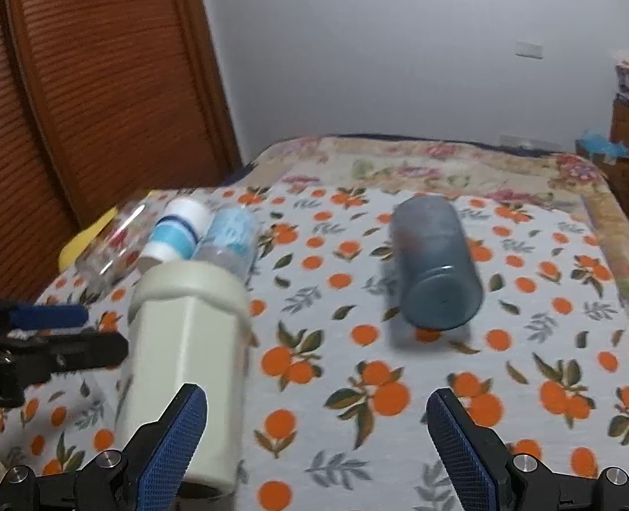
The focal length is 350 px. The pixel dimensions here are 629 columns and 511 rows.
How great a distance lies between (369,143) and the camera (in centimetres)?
140.2

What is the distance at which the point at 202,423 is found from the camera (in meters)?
0.105

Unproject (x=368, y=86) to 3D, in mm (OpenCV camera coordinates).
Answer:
(335, -1074, 2010)

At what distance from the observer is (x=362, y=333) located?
10.35 inches

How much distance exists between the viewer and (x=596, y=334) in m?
0.215

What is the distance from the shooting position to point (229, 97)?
2.326 metres

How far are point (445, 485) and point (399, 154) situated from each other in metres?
1.265

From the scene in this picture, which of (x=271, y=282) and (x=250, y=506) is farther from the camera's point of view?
(x=271, y=282)

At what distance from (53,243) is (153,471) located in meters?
0.980

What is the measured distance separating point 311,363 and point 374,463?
0.089 metres

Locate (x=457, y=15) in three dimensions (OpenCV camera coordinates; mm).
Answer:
(803, -1422, 1543)

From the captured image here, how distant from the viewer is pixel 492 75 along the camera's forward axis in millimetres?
1692

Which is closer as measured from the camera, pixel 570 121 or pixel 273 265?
pixel 273 265

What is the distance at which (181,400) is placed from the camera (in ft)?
0.317

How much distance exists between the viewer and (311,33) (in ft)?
6.210

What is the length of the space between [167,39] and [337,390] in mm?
1337

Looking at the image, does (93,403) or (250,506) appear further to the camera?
(93,403)
